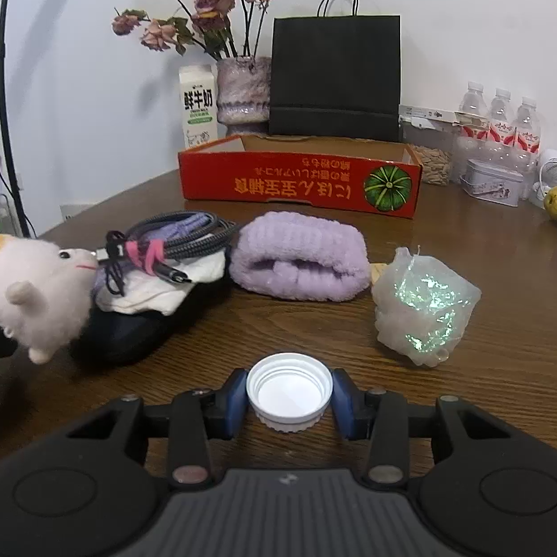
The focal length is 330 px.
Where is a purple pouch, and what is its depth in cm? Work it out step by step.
Position in the image: (287, 255)
Edges: (237, 244), (370, 272)
Size in pixels = √((370 − 237)² + (272 − 244)²) = 136 px
Real size ≈ 9.5 cm
Depth = focal length × real size ÷ size in pixels = 330 × 9.5 ÷ 136 = 23.1 cm
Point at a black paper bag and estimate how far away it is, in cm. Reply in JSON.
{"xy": [334, 67], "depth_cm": 50.4}
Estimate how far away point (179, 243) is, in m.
0.210
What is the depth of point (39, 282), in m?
0.119
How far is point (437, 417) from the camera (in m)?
0.083
